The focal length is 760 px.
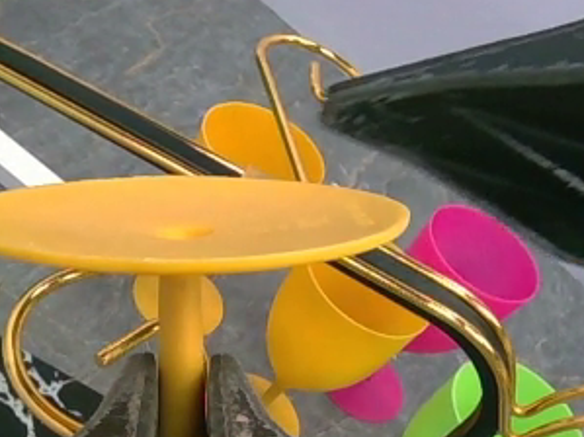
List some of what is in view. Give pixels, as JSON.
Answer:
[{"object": "orange wine glass", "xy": [180, 219]}, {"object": "wine glass rack", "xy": [145, 145]}]

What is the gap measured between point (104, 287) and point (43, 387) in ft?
0.38

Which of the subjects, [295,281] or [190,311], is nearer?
[190,311]

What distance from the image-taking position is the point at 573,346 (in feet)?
2.58

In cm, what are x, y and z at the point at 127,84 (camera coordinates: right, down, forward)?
(-16.5, -13.4, 75.8)

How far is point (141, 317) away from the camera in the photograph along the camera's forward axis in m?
0.57

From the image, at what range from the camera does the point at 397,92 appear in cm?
19.8

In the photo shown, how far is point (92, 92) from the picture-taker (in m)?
0.27

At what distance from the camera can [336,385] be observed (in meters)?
0.48

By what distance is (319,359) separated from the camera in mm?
452

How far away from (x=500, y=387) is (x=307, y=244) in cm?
18.1

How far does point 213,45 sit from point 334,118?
2.291ft

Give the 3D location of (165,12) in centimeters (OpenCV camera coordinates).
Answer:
(-14.8, -23.7, 88.2)

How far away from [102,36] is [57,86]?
56.1 cm

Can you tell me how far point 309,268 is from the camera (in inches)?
17.27

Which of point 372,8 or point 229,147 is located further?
point 372,8

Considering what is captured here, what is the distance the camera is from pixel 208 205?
0.14 m

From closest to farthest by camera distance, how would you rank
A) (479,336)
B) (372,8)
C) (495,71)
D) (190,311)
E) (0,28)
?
(190,311)
(495,71)
(479,336)
(0,28)
(372,8)
